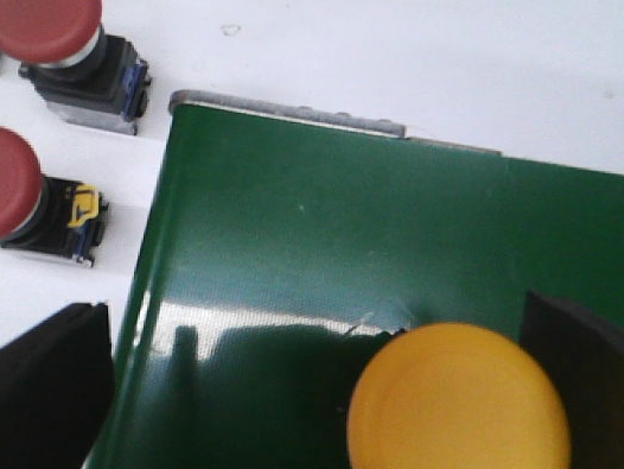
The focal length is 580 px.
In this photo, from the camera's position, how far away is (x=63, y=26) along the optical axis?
0.192 meters

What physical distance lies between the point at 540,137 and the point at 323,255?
5.57 inches

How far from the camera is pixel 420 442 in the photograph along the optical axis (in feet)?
0.311

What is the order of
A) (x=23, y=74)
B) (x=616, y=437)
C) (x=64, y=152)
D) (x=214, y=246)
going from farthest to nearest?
(x=64, y=152) > (x=23, y=74) > (x=214, y=246) > (x=616, y=437)

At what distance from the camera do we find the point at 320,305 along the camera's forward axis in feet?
0.596

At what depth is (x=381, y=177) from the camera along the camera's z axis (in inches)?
7.46

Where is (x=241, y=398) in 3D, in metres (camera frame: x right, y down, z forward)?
(-0.021, 0.048, 0.176)

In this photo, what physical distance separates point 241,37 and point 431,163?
0.132m

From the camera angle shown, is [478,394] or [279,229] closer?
[478,394]

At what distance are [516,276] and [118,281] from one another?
0.529ft

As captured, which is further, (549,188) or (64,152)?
(64,152)

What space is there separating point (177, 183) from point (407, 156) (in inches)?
2.98

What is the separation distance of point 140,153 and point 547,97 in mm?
190

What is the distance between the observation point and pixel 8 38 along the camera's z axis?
0.190 metres

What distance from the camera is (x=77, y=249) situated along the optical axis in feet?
0.757

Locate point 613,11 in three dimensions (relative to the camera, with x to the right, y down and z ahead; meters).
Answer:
(0.148, -0.109, 0.282)

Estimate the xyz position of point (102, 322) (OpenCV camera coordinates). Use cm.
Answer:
(-3.5, 1.4, 9.8)

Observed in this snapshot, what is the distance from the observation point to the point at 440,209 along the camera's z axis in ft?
0.617

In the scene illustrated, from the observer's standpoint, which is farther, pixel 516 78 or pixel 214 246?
pixel 516 78

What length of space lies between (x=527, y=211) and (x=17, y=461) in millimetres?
160

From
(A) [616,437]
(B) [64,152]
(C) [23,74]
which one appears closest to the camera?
(A) [616,437]

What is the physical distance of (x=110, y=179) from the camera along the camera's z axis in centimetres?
25.9

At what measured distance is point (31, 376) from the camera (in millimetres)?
78
